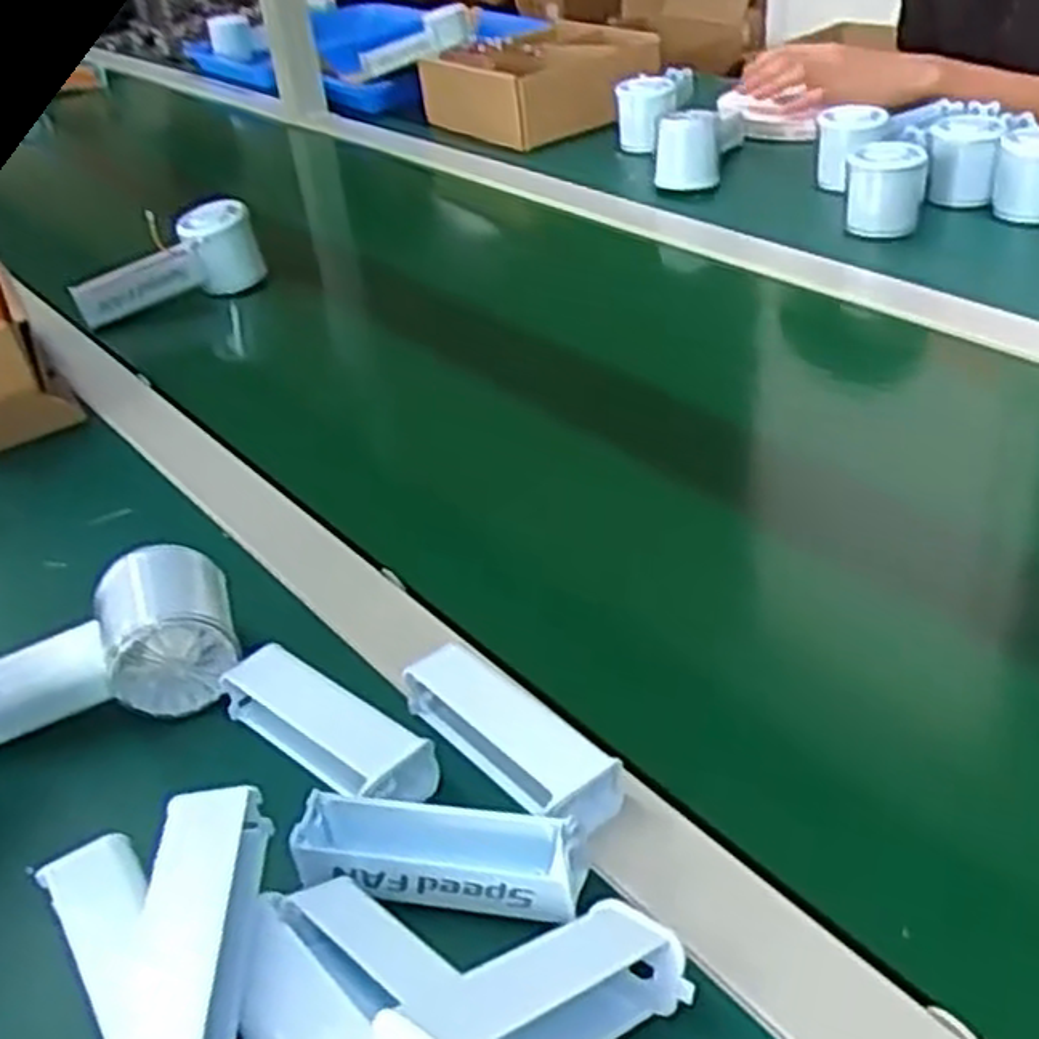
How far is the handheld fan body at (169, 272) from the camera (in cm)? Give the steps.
Opposite edges: (70, 297), (255, 237)
Real span ≈ 15.6 cm
Apparent span = √((255 - 70)² + (297 - 237)²) = 194 px
Focal length ≈ 1110 px
Depth = focal length · real span / apparent span = 1110 · 15.6 / 194 = 89.3 cm
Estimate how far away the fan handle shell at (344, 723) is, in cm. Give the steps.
Opposite edges: (230, 670), (432, 797)
Real span ≈ 10.1 cm
Apparent span = √((432 - 230)² + (797 - 670)²) = 239 px
Depth = focal length · real span / apparent span = 1110 · 10.1 / 239 = 46.9 cm
